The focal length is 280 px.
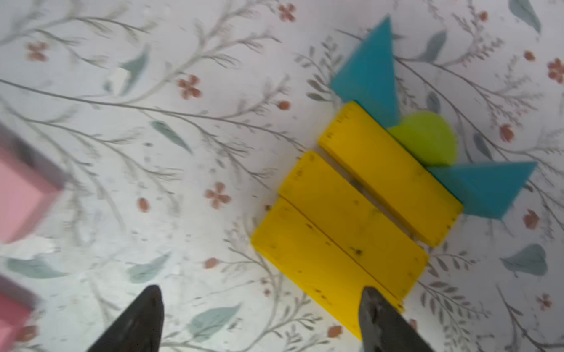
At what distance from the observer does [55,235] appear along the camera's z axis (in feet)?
0.49

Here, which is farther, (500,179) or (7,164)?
(500,179)

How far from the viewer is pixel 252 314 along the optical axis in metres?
0.17

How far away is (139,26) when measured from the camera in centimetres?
15.6

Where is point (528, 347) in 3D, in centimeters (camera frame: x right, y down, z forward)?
(15.7, 10.1, 20.6)

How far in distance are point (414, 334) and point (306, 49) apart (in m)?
0.15

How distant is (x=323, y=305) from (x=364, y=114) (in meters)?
0.10

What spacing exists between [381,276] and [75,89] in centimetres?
20.0

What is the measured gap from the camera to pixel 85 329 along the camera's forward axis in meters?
0.15

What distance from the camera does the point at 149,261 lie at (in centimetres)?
16.0

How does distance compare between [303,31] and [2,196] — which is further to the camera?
[303,31]

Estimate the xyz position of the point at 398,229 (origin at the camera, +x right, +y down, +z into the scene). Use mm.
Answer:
(66, 28, 172)

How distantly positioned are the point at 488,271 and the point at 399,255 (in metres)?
0.07

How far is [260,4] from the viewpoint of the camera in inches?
6.66

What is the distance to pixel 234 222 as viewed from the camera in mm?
169

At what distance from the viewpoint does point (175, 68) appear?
0.16m

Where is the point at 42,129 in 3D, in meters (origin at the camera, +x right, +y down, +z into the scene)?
(-0.135, -0.025, 0.148)

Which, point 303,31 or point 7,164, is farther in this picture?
point 303,31

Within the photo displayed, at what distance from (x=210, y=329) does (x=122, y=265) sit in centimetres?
6.0

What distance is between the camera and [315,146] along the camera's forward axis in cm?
17.8

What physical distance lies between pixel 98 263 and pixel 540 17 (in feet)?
1.08
